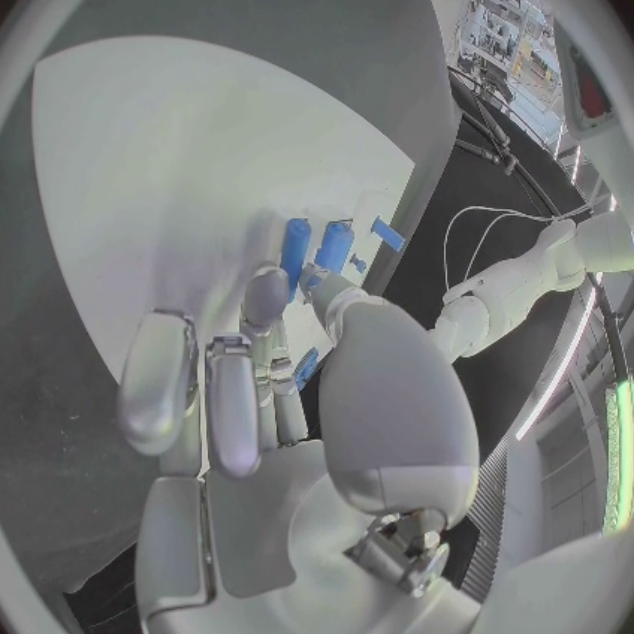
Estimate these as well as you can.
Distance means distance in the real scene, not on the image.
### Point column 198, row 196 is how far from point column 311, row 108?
3.0 inches

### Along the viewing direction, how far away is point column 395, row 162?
8.4 inches

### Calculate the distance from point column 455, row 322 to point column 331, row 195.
11.9 inches

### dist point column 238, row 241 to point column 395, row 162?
8.5 inches

